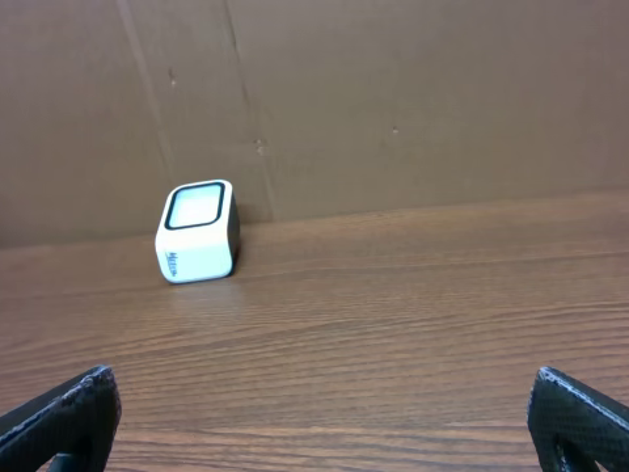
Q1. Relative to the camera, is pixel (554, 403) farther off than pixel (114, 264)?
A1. no

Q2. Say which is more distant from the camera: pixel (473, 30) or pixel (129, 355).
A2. pixel (473, 30)

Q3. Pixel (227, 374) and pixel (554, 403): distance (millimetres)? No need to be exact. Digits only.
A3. 324

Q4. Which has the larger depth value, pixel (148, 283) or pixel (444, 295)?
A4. pixel (148, 283)

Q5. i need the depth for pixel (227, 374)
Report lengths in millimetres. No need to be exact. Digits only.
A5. 371

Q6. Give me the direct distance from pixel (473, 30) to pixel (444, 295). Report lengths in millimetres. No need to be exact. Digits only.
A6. 330

